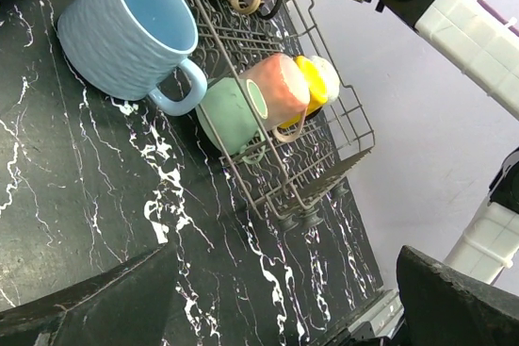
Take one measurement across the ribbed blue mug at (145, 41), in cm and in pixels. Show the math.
Physical size: about 12.1 cm
Opposite edges: (99, 88), (185, 2)
Size in pixels = sqrt((185 - 99)^2 + (88 - 2)^2) = 122 px
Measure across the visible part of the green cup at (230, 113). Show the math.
Physical size: about 8.8 cm
Opposite edges: (209, 138), (256, 85)
Size in pixels = sqrt((256 - 209)^2 + (138 - 85)^2) = 71 px
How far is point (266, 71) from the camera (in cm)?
47.1
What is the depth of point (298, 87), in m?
0.487
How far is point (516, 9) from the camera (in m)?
0.675
